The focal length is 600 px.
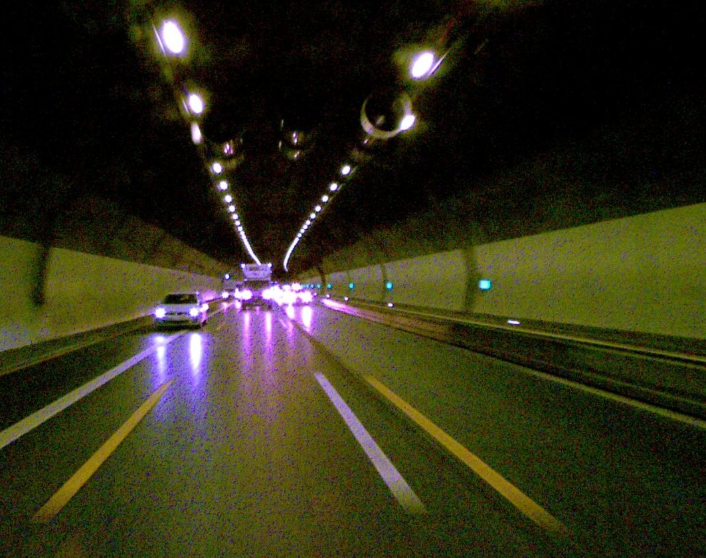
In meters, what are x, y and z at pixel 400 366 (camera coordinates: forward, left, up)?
(10.90, -0.71, -1.54)

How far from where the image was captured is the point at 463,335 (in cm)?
1469

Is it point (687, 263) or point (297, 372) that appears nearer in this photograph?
point (297, 372)

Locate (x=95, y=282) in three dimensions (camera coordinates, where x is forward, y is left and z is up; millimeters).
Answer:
(23338, 10679, -134)

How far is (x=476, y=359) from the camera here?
38.0ft

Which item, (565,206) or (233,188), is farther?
(233,188)

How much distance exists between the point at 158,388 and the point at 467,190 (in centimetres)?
1911

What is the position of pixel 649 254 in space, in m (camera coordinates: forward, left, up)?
(17.19, -7.37, 0.60)

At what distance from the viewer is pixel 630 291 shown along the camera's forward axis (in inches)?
702

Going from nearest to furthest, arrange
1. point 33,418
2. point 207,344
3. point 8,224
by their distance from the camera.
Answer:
point 33,418
point 8,224
point 207,344

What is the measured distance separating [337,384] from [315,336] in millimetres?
7898

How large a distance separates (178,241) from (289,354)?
28.5 metres

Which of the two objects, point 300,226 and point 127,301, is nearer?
point 127,301

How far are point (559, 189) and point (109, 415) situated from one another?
16.4m

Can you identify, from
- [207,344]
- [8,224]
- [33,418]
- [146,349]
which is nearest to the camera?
[33,418]

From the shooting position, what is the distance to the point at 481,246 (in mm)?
28505

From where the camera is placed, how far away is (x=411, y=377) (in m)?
9.72

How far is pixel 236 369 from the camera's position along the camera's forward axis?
1178 cm

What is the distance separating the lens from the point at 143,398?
8.83 meters

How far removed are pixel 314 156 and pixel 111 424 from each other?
25.9 metres

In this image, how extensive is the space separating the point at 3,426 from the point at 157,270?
102 ft

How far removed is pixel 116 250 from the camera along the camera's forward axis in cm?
2562

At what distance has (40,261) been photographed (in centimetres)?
1697
